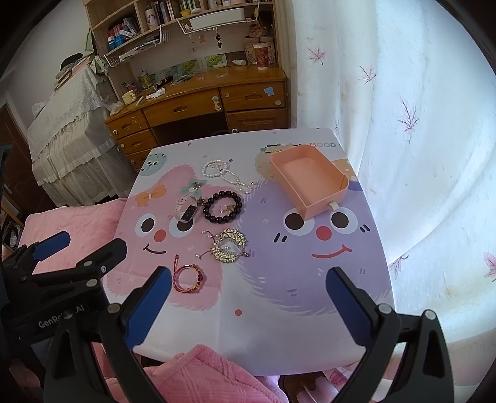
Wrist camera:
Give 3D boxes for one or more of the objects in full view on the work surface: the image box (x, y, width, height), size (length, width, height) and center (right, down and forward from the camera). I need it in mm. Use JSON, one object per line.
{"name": "pink plastic box", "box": [270, 144, 79, 76], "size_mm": [194, 153, 50], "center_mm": [142, -61, 427]}

